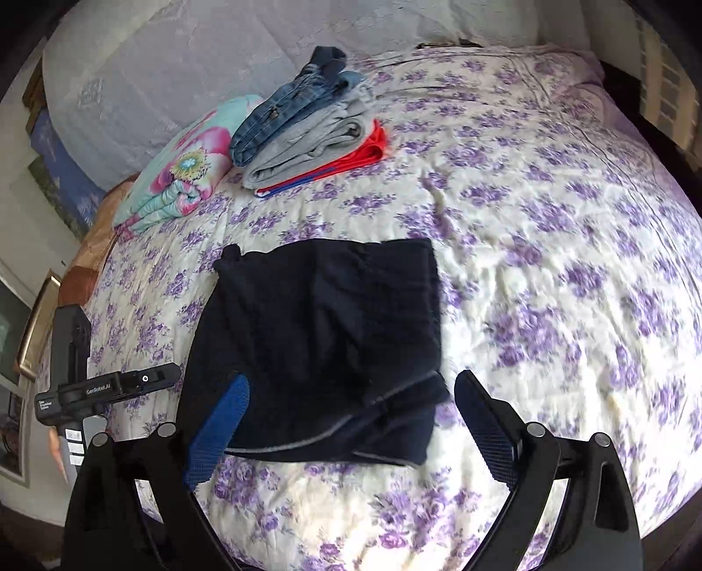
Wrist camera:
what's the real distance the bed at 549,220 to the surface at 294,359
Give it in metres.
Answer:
roughly 0.308 m
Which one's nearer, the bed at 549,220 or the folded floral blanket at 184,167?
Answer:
the bed
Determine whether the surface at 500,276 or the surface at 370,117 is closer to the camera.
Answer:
the surface at 500,276
